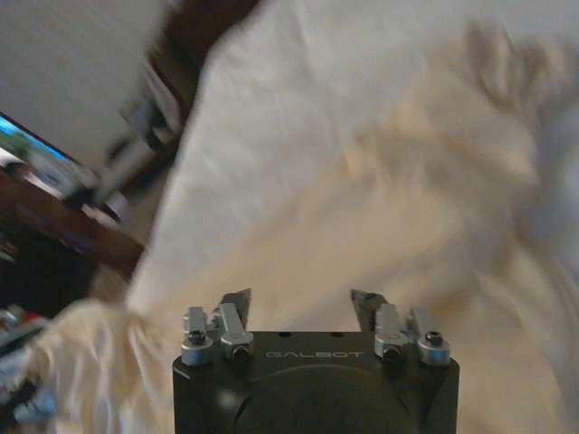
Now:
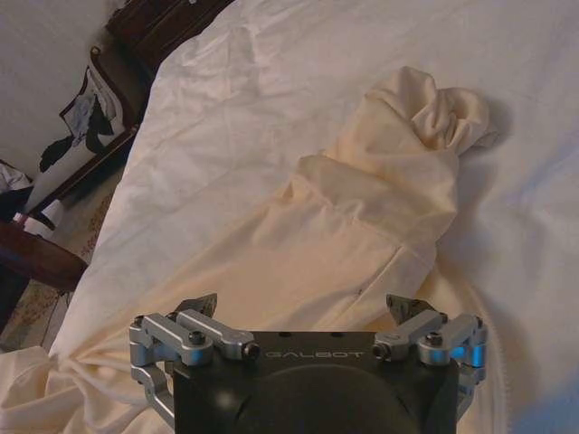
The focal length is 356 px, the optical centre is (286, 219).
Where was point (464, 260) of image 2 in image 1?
[547, 232]
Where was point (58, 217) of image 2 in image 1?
[123, 209]
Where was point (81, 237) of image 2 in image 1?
[144, 226]
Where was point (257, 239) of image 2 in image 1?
[309, 216]
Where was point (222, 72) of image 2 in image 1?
[271, 58]
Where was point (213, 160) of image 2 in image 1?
[263, 143]
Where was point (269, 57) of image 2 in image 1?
[319, 37]
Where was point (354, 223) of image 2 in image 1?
[415, 195]
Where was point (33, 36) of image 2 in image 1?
[99, 43]
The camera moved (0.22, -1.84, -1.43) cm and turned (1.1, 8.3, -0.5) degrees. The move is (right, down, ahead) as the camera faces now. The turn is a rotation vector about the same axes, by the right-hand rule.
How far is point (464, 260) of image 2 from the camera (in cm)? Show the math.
Same point in image 1: (547, 232)
Lens distortion: small
Corrected for the turn = (547, 232) rotated by (-1.1, -8.3, 0.5) degrees = (475, 239)
Shift in y = 239 - 260 = -21 px
Pixels from centre = 239 - 219 = 20 px
Depth = (focal length * move down - pixels from centre * move ahead) / shift = (356 * (-1.84) - 20 * (-1.43)) / (-21) = (-655.04 - (-28.6)) / (-21) = -626.44 / (-21) = 29.8 cm
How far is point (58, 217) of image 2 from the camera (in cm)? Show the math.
Same point in image 1: (123, 209)
Lens distortion: small
Corrected for the turn = (123, 209) rotated by (-1.1, -8.3, 0.5) degrees = (56, 214)
Shift in y = 214 - 217 = -3 px, too small to triangulate
Depth ≈ 376.9 cm
